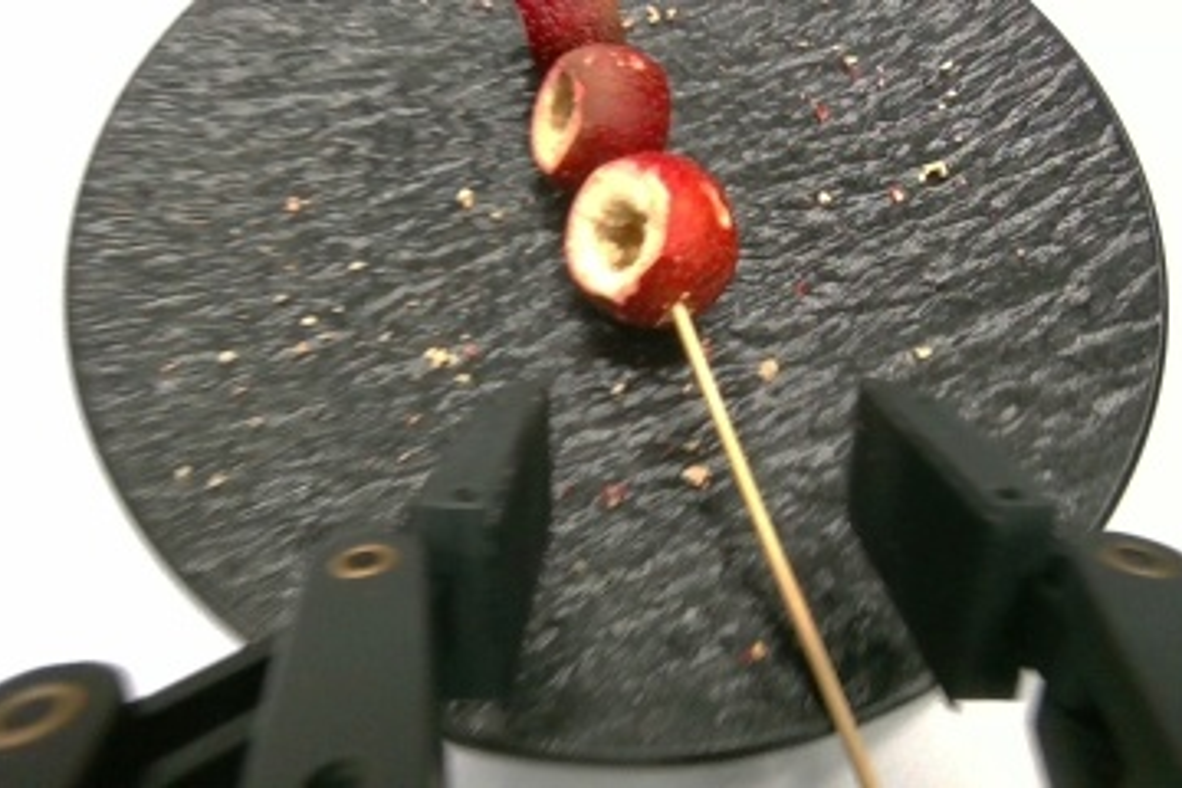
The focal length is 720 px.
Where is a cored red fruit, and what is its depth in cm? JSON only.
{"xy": [648, 234], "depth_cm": 12.6}
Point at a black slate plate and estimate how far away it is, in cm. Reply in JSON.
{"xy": [287, 261], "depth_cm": 13.9}
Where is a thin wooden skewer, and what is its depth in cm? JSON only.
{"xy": [802, 622], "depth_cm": 10.9}
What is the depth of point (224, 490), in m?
0.116
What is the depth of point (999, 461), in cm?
7.7
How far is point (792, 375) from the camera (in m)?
0.138
